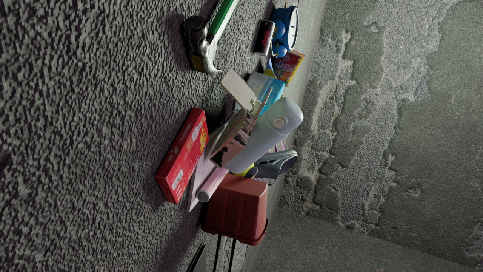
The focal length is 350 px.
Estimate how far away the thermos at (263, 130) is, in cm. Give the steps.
Edges: (227, 168), (296, 104)
Actual size across the line of sight ≈ 19.5 cm
Size in the image = √((296 − 227)² + (168 − 104)²) = 94 px
Distance from the camera = focal length × actual size ÷ size in the image = 350 × 19.5 ÷ 94 = 72.6 cm
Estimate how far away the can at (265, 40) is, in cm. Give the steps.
Edges: (269, 20), (260, 55)
Actual size across the line of sight ≈ 8.8 cm
Size in the image = √((269 − 260)² + (55 − 20)²) = 36 px
Distance from the camera = focal length × actual size ÷ size in the image = 350 × 8.8 ÷ 36 = 85.6 cm
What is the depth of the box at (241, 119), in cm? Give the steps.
Edges: (246, 83), (210, 160)
Actual size across the line of sight ≈ 16.1 cm
Size in the image = √((246 − 210)² + (160 − 83)²) = 85 px
Distance from the camera = focal length × actual size ÷ size in the image = 350 × 16.1 ÷ 85 = 66.3 cm
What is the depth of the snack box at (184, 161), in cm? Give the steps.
Edges: (204, 111), (163, 195)
Actual size across the line of sight ≈ 14.9 cm
Size in the image = √((204 − 163)² + (195 − 111)²) = 93 px
Distance from the camera = focal length × actual size ÷ size in the image = 350 × 14.9 ÷ 93 = 56.1 cm
